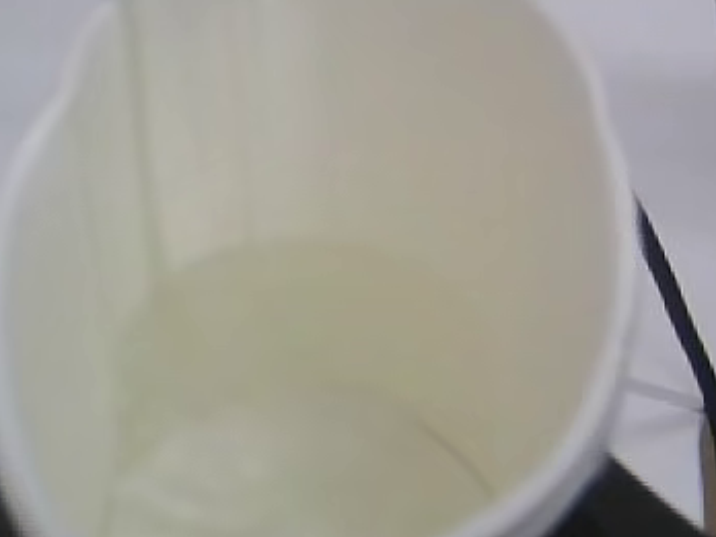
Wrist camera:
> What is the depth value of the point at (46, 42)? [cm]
43.2 cm
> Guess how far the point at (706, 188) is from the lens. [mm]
385 mm
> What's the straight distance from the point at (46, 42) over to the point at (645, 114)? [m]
0.255 m
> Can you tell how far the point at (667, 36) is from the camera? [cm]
45.5 cm
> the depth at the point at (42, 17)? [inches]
17.6 in
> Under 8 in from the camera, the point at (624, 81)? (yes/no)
no
